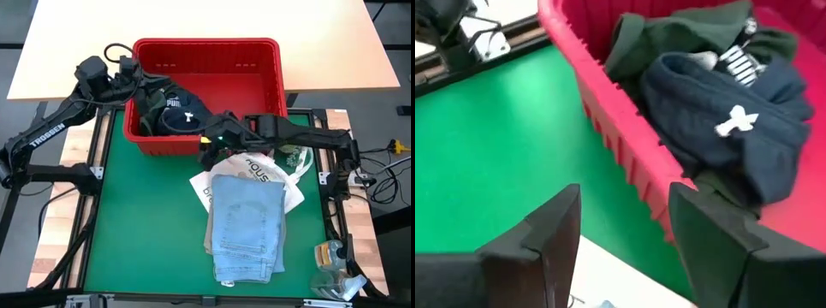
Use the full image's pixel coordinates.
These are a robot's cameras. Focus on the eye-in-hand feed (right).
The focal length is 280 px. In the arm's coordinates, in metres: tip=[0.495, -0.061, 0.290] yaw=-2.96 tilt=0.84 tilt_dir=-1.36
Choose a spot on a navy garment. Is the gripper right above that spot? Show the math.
Navy garment: pixel (726, 111)
Where the gripper would land: (614, 268)
Offset right in the picture ≈ 0.130 m
Offset up in the picture ≈ 0.153 m
Picture right, in the arm's axes = (cos(yaw), sin(yaw)) = (cos(-2.96), sin(-2.96)) = (-0.984, -0.181)
Picture up, in the arm's axes = (-sin(yaw), cos(yaw)) = (0.181, -0.984)
Move = offset right · picture right + offset up · picture up = 0.130 · (-0.984, -0.181) + 0.153 · (0.181, -0.984) = (-0.100, -0.174) m
New position = tip + move = (0.495, -0.061) + (-0.100, -0.174) = (0.395, -0.235) m
Length of the move = √((-0.100)² + (-0.174)²) = 0.201 m
Lined up (within 0.02 m)? 0.201 ≥ 0.02, so no
